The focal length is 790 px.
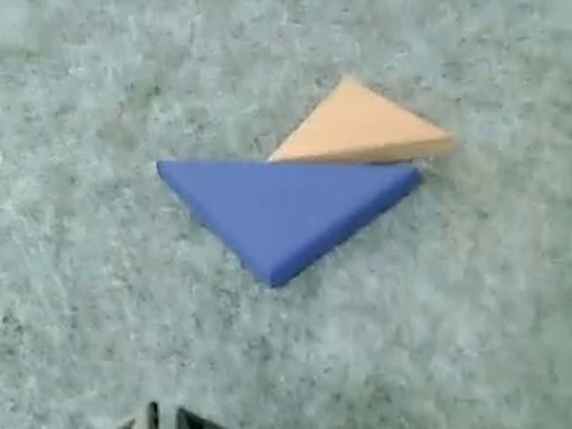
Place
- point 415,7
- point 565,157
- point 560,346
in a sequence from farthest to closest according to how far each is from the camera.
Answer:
point 415,7, point 565,157, point 560,346

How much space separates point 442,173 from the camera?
0.676 feet

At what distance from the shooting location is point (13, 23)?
0.252 meters

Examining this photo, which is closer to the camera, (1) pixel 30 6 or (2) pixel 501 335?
(2) pixel 501 335

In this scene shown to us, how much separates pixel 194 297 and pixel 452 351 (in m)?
0.064

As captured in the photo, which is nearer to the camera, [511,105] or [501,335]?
[501,335]

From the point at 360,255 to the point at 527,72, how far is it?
0.069m

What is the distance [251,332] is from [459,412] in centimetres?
5.2

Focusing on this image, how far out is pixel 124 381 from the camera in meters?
0.188

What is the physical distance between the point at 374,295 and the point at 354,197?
0.025 meters

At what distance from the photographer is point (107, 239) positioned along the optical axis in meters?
0.208

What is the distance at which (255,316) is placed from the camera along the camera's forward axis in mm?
192

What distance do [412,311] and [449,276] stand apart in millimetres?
13

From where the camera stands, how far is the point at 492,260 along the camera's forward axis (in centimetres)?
19.2

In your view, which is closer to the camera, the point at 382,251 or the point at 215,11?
the point at 382,251

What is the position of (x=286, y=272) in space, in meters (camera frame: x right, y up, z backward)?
(0.000, -0.014, -0.192)

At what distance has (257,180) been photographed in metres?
0.204

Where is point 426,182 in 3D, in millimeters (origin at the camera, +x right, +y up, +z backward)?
(36, 8, -205)

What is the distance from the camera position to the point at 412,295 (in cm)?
19.0

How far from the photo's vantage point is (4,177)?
0.731 ft

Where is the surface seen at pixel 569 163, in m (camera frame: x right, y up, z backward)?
(0.070, 0.012, -0.203)

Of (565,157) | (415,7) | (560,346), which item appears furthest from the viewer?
(415,7)

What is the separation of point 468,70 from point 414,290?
0.067 meters
